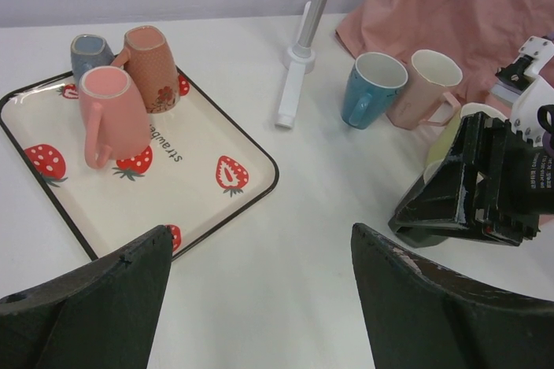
Sorting the image centre and the pink mug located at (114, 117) by x descending, which comes first, the object or the centre? the centre
Does the right side of the frame lie nearer to the pink mug than the left side does? no
